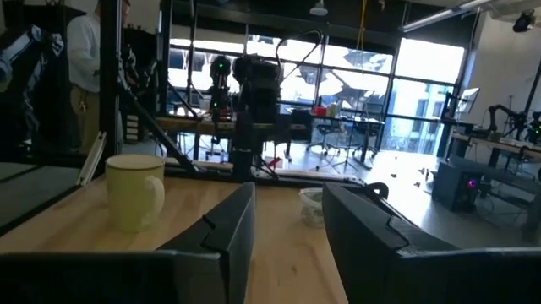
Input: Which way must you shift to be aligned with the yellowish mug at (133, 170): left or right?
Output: Looks like left.
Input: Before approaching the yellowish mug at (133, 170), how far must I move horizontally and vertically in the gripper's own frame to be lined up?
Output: It's 22.6 cm left and 12.7 cm down in the gripper's frame.
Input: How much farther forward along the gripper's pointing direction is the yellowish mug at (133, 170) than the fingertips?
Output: 30.2 cm in the pointing direction.
